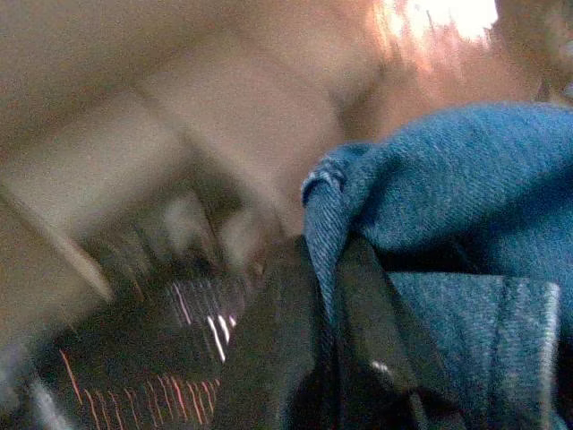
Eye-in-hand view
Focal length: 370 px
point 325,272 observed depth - 7.3 cm
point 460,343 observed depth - 7.4 cm
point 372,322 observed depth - 6.1 cm
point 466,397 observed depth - 7.3 cm
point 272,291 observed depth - 6.7 cm
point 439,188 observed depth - 7.9 cm
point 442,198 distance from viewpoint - 7.9 cm
